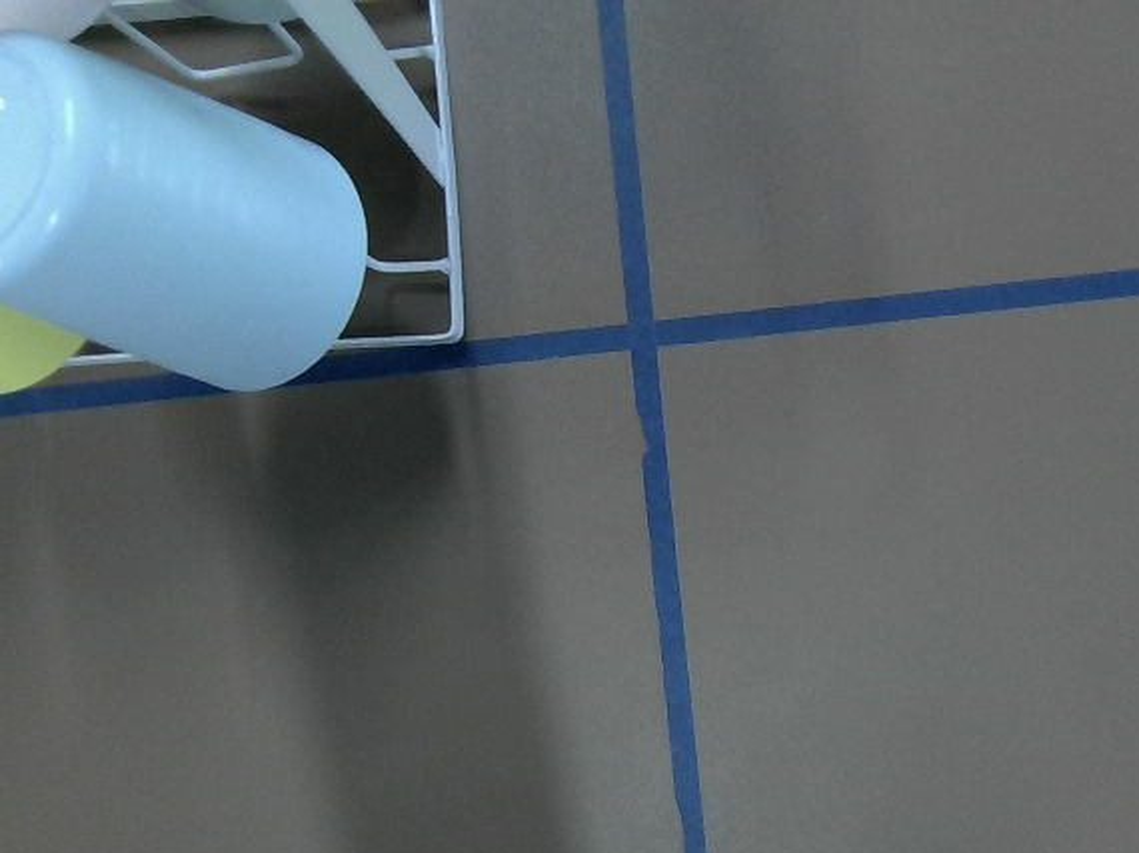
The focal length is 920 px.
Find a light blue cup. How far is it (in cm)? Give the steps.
Position in the image: (172, 242)
Endpoints: (108, 346), (205, 99)
Size in the image = √((205 - 108)² + (346 - 99)²) = 265 px
Physical size ≈ 6.4 cm
Depth = focal length · physical size / size in the image = 920 · 6.4 / 265 = 22.2 cm
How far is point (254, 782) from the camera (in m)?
0.354
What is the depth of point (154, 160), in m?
0.198
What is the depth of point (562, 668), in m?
0.351
